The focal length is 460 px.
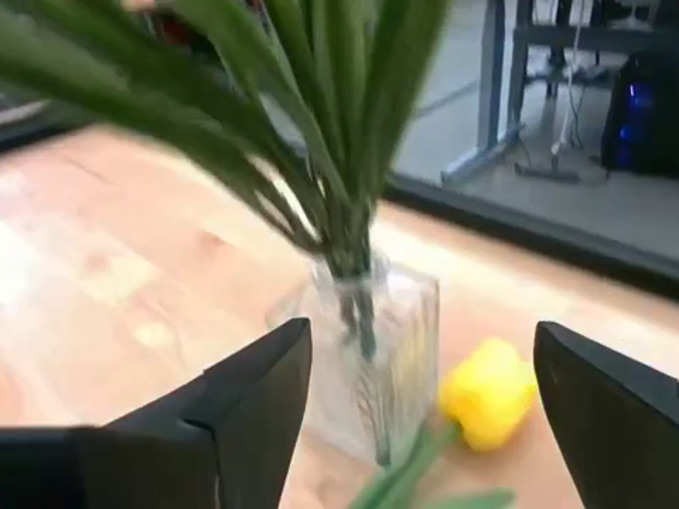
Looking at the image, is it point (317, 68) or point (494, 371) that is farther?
point (494, 371)

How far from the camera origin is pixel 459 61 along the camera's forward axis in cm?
354.6

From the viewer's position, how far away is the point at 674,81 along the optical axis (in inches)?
67.13

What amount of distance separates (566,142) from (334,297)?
8.039 feet

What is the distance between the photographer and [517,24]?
2.192 metres

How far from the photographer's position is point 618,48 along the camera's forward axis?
194.5cm

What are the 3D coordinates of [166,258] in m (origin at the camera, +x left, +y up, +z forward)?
(0.127, -0.003, 0.351)

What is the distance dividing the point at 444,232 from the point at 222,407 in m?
0.288

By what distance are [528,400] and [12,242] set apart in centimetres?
40.9

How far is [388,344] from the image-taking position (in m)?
0.166

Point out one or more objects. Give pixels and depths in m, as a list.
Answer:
- yellow tulip [490, 393]: 0.185 m

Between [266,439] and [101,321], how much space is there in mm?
262

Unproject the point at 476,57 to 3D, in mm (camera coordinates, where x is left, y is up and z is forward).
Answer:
(-1103, 1589, 3584)

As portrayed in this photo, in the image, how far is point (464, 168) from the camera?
215.1 centimetres

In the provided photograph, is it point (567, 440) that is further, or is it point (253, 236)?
point (253, 236)

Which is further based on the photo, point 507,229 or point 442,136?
point 442,136

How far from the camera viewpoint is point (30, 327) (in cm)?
30.5

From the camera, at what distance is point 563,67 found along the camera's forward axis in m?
2.369
